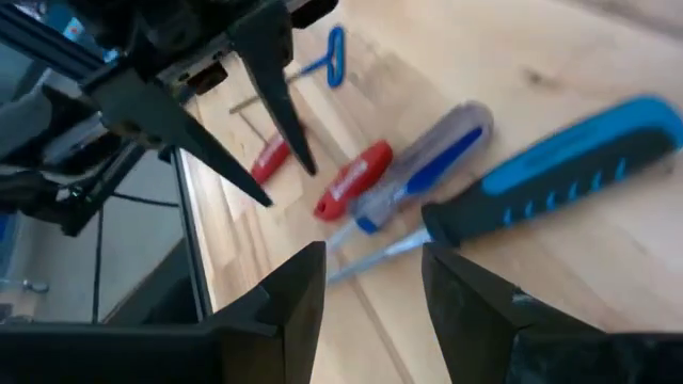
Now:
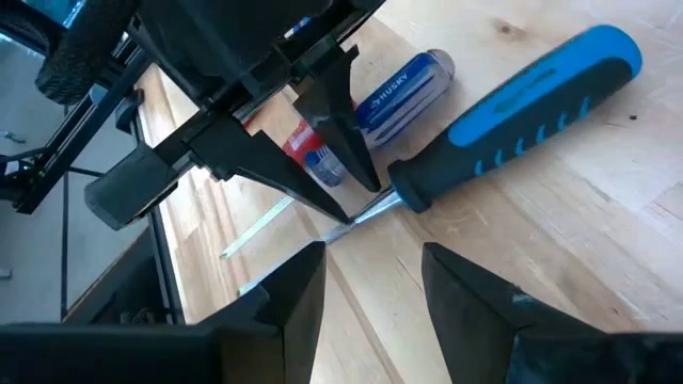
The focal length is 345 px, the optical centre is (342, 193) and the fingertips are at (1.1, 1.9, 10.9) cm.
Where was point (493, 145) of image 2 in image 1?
[524, 196]
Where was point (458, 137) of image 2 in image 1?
[491, 184]
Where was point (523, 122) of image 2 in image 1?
[555, 177]
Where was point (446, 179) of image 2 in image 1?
[475, 222]
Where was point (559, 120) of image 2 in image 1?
[594, 179]
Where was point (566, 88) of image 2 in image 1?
[602, 150]
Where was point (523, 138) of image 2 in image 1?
[555, 192]
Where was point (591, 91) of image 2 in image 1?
[628, 155]
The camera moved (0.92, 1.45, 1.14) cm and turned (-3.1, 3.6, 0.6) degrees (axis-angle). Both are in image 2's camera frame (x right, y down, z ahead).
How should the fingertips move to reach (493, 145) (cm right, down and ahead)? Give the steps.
Match in image 1: (524, 196)
Lens distortion: small
Corrected for the turn = (524, 196) rotated by (3.1, -3.6, -0.6) degrees = (497, 176)
Disparity in y = 176 - 145 = 31 px
Pixels from centre = 176 - 193 = -17 px
Depth = (focal length * move down - pixels from centre * move ahead) / disparity = (345 * 1.45 - (-17) * 1.14) / 31 = (500.25 - (-19.38)) / 31 = 519.63 / 31 = 16.8 cm
Right of the camera = (x - centre x) * depth / focal length = (493 - 342) * 16.8 / 345 = 7.4 cm
Down from the camera = (y - centre y) * depth / focal length = (145 - 193) * 16.8 / 345 = -2.3 cm
Offset = (right, down, depth) - fingertips = (7.4, -2.3, 16.8) - (1.1, 1.9, 10.9) = (6.3, -4.2, 5.9) cm
If I closed now, would that point be between the fingertips? no
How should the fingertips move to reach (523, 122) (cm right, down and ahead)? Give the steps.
Match in image 1: (555, 177)
Lens distortion: small
Corrected for the turn = (555, 177) rotated by (3.1, -3.6, -0.6) degrees = (527, 157)
Disparity in y = 157 - 122 = 35 px
Pixels from centre = 157 - 193 = -36 px
Depth = (focal length * move down - pixels from centre * move ahead) / disparity = (345 * 1.45 - (-36) * 1.14) / 35 = (500.25 - (-41.04)) / 35 = 541.29 / 35 = 15.5 cm
Right of the camera = (x - centre x) * depth / focal length = (523 - 342) * 15.5 / 345 = 8.1 cm
Down from the camera = (y - centre y) * depth / focal length = (122 - 193) * 15.5 / 345 = -3.2 cm
Offset = (right, down, depth) - fingertips = (8.1, -3.2, 15.5) - (1.1, 1.9, 10.9) = (7.0, -5.1, 4.6) cm
If I closed now, would that point be between the fingertips? no
